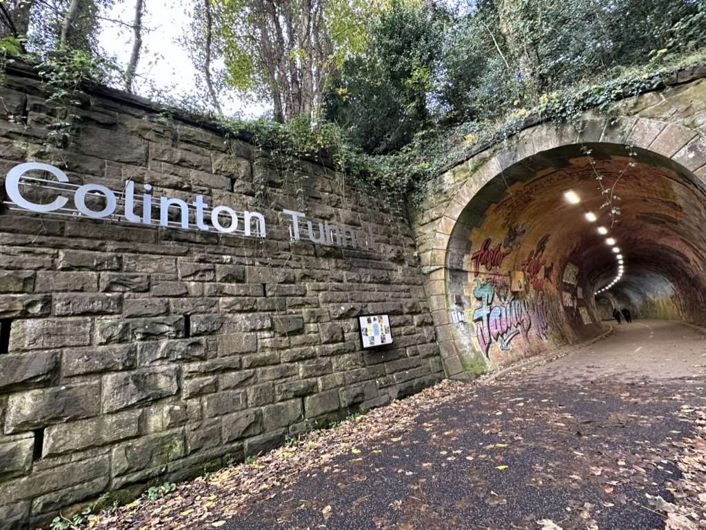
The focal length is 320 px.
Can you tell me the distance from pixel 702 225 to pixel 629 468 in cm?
763

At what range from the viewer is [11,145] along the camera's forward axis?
10.6 feet

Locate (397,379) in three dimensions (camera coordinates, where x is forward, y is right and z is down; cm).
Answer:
(567, 78, 200)

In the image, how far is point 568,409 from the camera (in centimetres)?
417

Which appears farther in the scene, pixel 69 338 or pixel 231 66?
pixel 231 66

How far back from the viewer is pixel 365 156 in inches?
275

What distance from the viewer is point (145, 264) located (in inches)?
143

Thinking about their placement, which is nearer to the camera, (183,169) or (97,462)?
(97,462)

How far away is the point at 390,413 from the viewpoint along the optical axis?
4.92m

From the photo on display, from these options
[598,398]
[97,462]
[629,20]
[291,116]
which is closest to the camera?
[97,462]

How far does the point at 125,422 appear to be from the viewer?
3146 mm

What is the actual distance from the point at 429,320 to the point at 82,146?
20.1 feet

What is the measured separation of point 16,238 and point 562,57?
10274mm

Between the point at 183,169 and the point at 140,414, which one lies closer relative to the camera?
the point at 140,414

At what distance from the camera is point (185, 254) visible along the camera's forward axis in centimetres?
393

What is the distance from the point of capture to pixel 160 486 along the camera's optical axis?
3.17 m

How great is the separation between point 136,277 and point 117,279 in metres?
0.17

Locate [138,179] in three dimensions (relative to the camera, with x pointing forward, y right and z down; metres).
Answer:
(3.86, -2.56, -1.02)

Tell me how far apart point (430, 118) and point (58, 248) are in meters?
9.35

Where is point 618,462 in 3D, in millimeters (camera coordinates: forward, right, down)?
(2693, 2203, 1638)

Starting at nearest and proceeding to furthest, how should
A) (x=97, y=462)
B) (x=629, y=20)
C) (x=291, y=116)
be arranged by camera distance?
(x=97, y=462), (x=629, y=20), (x=291, y=116)

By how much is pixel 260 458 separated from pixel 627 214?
37.2 feet

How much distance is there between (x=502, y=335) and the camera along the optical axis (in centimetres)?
791
